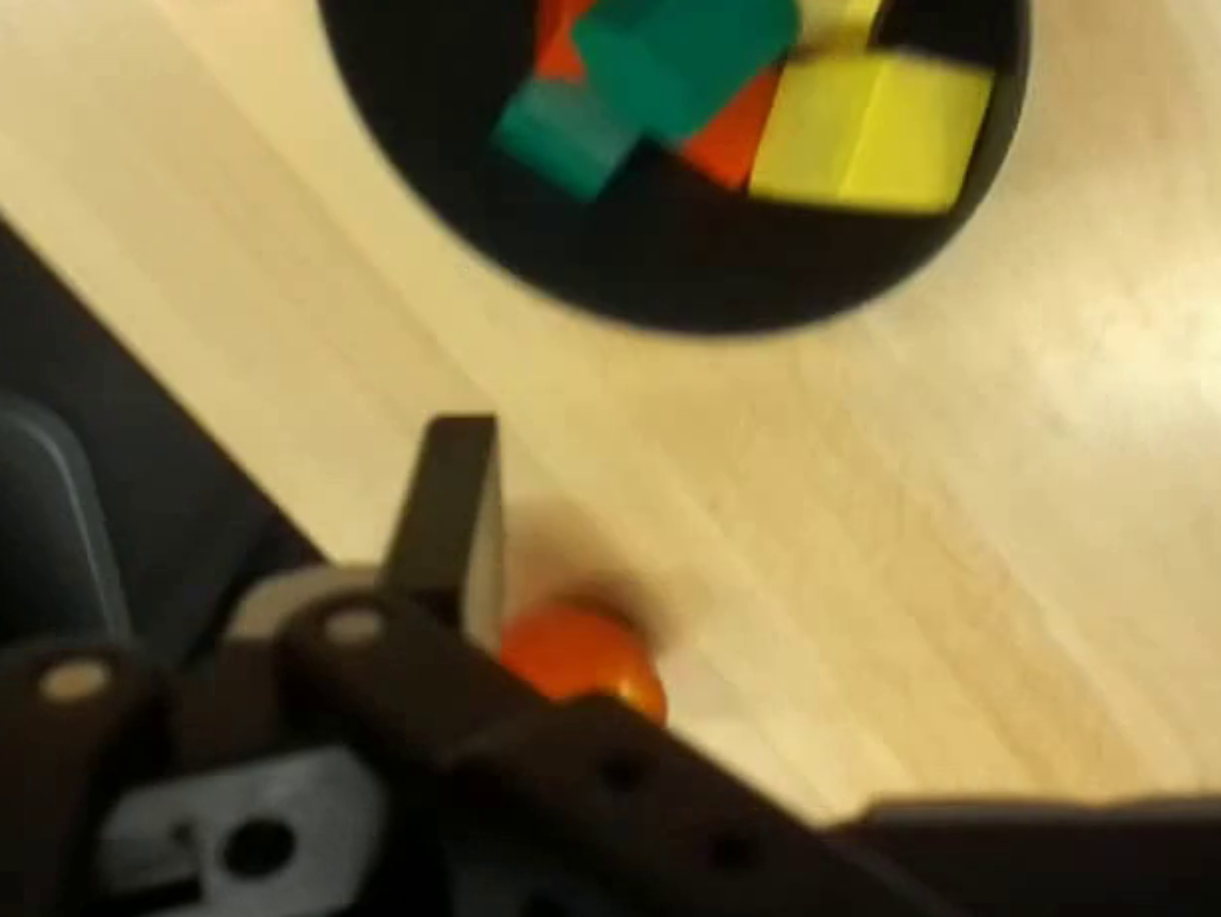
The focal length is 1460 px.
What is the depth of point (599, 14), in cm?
33.5
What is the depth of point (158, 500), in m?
1.46
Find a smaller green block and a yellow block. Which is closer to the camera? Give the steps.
Smaller green block: at (557, 128), depth ≈ 38.2 cm
Yellow block: at (875, 114), depth ≈ 34.0 cm
Compare the depths: 34.0 < 38.2
Answer: yellow block
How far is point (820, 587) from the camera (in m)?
0.51
